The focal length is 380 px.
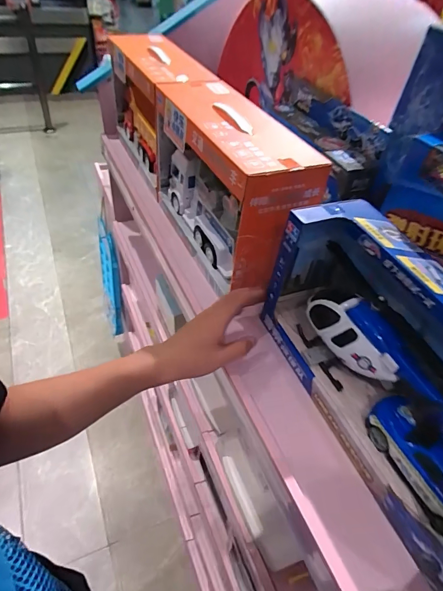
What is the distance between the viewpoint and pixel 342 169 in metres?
0.555

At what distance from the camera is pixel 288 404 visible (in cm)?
53.0

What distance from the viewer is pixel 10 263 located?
7.570 feet

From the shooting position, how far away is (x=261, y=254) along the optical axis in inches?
21.00

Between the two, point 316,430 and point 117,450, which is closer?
point 316,430

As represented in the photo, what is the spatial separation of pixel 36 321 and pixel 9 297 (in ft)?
0.748

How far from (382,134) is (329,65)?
0.177 metres

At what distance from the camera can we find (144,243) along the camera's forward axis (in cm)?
118.8

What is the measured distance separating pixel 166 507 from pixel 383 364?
1343mm

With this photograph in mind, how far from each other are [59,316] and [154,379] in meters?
1.855

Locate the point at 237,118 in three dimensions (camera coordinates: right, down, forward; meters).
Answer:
(0.024, -0.260, 0.563)

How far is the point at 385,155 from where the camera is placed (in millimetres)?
557

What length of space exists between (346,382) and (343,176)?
0.299m

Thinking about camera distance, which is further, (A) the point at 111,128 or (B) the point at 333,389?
(A) the point at 111,128

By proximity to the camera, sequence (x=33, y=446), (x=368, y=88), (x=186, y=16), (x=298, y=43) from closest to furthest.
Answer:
(x=33, y=446) → (x=298, y=43) → (x=368, y=88) → (x=186, y=16)

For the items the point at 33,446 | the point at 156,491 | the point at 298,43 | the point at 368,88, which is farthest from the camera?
the point at 156,491

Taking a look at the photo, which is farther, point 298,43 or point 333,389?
point 298,43

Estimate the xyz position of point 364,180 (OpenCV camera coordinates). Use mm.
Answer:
(211, -170, 561)

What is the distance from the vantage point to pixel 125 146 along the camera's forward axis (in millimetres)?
973

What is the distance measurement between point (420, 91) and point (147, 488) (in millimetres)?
1570

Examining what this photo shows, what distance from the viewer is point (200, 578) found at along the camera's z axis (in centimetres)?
127.3

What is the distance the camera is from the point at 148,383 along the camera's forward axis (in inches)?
18.52

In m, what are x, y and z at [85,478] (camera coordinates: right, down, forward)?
(-0.561, 0.753, 1.546)
